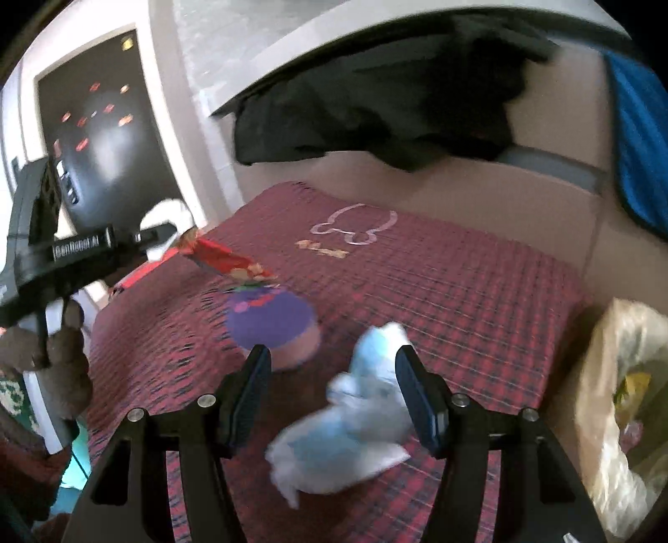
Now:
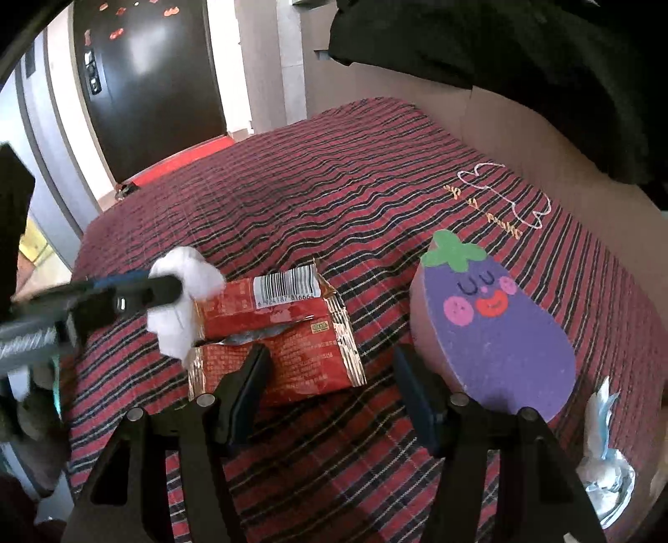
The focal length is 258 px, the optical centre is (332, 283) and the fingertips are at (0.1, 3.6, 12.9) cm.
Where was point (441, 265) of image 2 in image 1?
[241, 290]
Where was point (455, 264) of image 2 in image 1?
[250, 288]
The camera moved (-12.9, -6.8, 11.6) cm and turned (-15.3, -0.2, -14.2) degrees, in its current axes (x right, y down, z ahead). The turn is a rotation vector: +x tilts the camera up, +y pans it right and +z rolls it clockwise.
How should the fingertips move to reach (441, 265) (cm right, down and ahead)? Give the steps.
In image 1: (241, 290)
Lens distortion: small
Corrected for the turn = (241, 290) rotated by (15.3, 0.2, 14.2) degrees = (248, 197)
Parallax in x = 248 − 441 = -193 px
Pixels from centre = 248 − 332 = -84 px
Depth = (focal length × move right − pixels from centre × move ahead) / parallax = (258 × (-12.9) − (-84) × 11.6) / (-193) = (-3328.2 − (-974.4)) / (-193) = -2353.8 / (-193) = 12.2 cm
Right of the camera ≈ 5.5 cm
Down from the camera ≈ -0.9 cm
From the fingertips = (right, down, depth) − fingertips = (5.5, -0.9, 12.2) − (0.1, 3.6, 12.9) = (5.4, -4.5, -0.7) cm
Between the fingers? no
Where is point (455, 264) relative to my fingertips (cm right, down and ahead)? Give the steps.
In image 1: (250, 288)
Lens distortion: too large to triangulate
Estimated depth ≈ 11.4 cm
Right of the camera ≈ 6.0 cm
Down from the camera ≈ -0.9 cm
From the fingertips = (right, down, depth) − fingertips = (6.0, -0.9, 11.4) − (0.1, 3.6, 12.9) = (5.9, -4.5, -1.5) cm
Between the fingers? no
